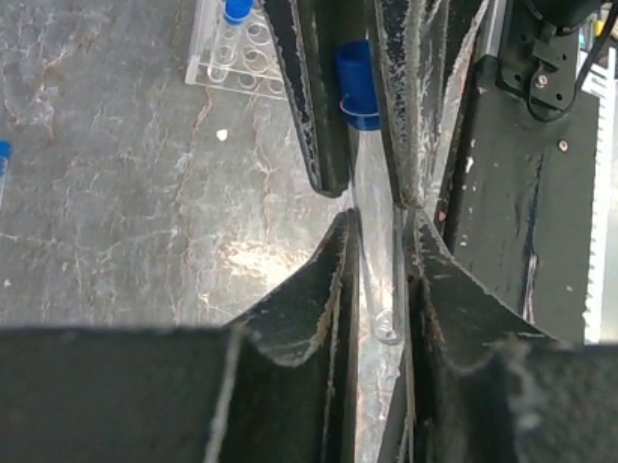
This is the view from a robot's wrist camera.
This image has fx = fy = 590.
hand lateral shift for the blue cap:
left 0.2 inches
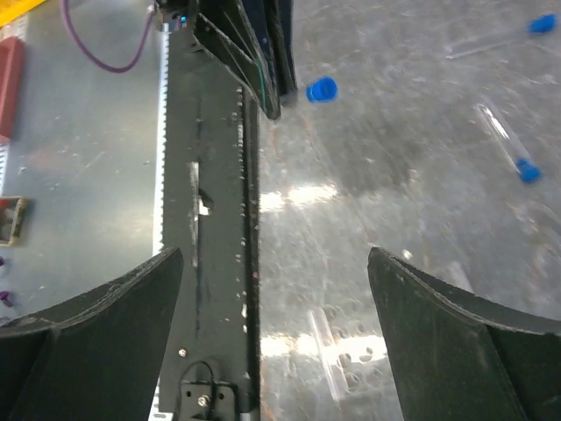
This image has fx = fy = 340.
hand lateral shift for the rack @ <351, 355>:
right 2.7 inches
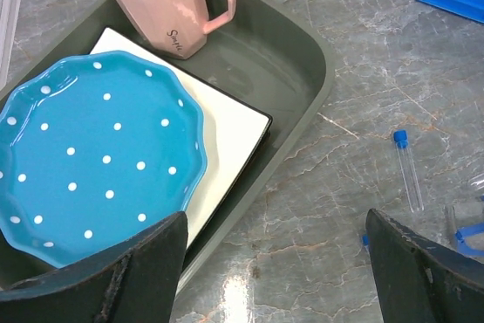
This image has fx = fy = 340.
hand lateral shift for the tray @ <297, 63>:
right 0.8 inches
